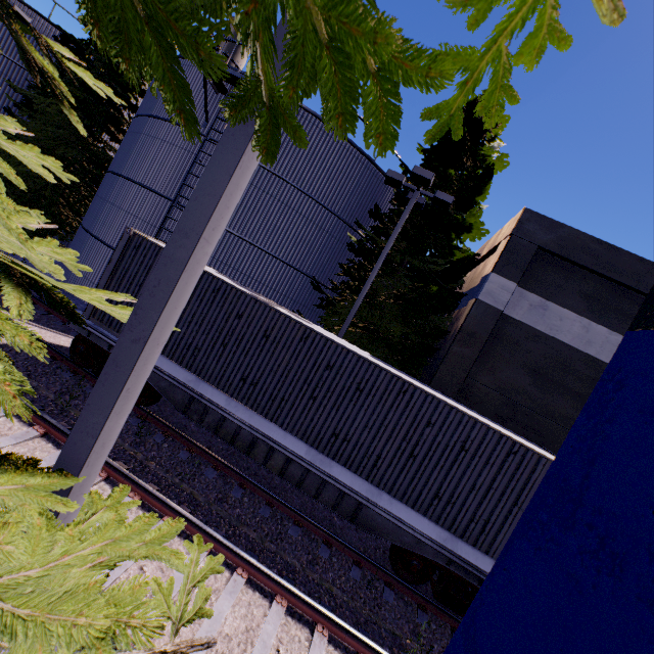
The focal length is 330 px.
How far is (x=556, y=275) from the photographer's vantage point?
11.1 metres

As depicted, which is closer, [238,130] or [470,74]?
[470,74]

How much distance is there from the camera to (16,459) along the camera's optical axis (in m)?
1.80

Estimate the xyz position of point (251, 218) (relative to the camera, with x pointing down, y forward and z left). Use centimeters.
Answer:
(-473, 1421, 326)

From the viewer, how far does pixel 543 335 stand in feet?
36.4

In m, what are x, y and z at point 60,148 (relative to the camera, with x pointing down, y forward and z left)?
(-9.27, 17.00, 13.84)

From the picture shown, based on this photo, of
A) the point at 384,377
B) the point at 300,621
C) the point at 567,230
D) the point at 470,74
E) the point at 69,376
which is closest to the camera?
the point at 470,74

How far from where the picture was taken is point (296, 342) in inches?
302

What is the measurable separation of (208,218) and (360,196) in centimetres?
1509

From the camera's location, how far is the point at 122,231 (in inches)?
577

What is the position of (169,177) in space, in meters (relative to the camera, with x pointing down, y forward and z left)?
(-6.52, 14.24, 6.88)

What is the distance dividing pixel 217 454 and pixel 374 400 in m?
4.42

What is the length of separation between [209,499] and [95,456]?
5932 mm

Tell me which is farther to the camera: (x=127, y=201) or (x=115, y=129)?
(x=115, y=129)

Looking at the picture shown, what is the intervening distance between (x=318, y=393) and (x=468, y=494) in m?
3.80

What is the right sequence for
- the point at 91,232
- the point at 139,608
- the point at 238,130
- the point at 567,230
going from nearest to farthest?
1. the point at 139,608
2. the point at 238,130
3. the point at 567,230
4. the point at 91,232

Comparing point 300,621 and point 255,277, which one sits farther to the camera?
point 255,277

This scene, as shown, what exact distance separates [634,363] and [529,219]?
40.9 ft

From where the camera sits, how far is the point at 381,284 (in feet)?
47.3

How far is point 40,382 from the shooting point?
7.82 meters

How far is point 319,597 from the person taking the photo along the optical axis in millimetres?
6004

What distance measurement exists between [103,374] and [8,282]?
671mm

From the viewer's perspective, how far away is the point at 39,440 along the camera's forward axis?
6047 millimetres
